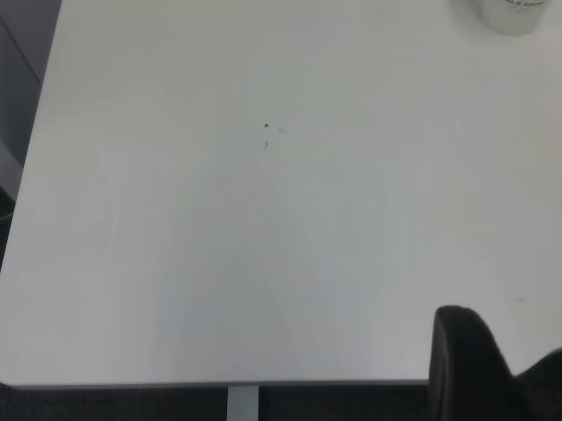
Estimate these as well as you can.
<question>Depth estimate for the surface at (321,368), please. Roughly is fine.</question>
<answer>18 in</answer>
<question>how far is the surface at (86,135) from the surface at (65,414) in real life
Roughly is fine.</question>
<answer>39 in</answer>
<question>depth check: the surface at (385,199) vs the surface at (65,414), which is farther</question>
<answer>The surface at (65,414)</answer>
